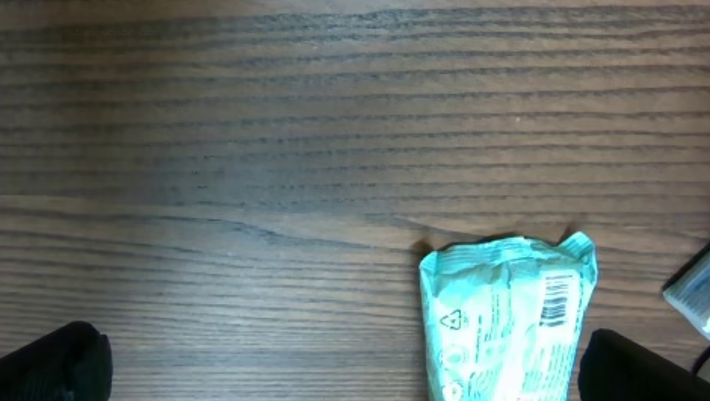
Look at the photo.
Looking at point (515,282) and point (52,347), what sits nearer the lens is point (52,347).
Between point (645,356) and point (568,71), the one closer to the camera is point (645,356).
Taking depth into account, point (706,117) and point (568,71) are seventy-one millimetres apart.
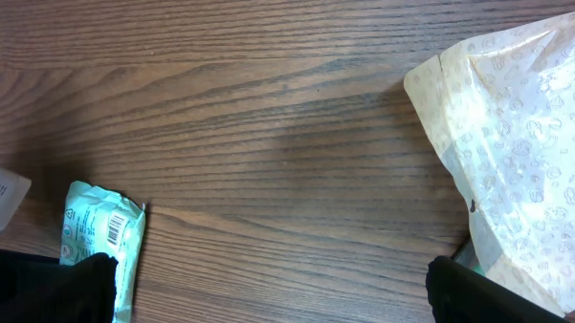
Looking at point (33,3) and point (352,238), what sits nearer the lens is point (352,238).
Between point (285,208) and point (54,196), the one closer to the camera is point (285,208).
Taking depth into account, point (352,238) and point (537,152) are one hundred twenty-two millimetres apart.
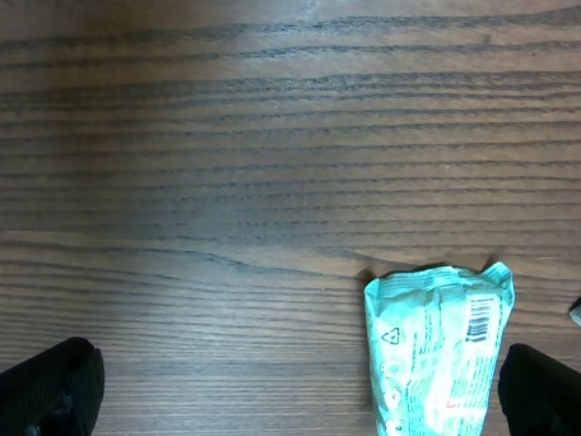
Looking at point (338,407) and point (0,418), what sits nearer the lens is point (0,418).
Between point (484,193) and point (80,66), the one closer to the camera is point (80,66).
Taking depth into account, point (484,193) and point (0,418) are one hundred ninety-eight millimetres apart.
